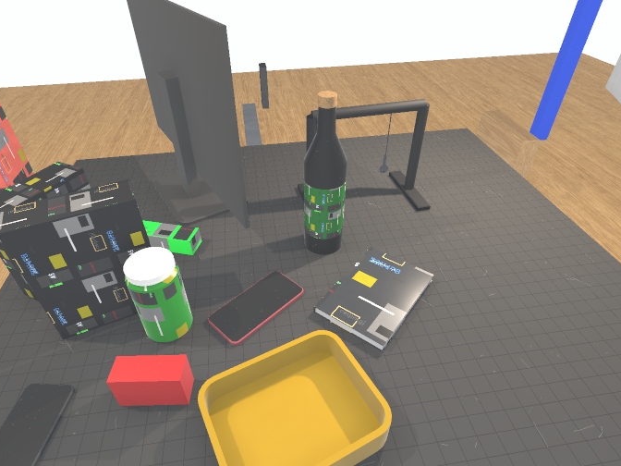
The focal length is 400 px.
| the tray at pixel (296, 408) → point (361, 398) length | 9 centimetres. |
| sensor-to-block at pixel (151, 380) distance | 50 centimetres. |
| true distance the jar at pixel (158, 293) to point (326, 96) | 38 centimetres. |
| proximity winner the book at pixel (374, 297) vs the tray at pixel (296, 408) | The tray. |
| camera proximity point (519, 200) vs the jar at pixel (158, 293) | The jar at pixel (158, 293). |
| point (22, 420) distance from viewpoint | 51 centimetres. |
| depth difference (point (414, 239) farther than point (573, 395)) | 26 centimetres. |
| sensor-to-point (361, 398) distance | 55 centimetres. |
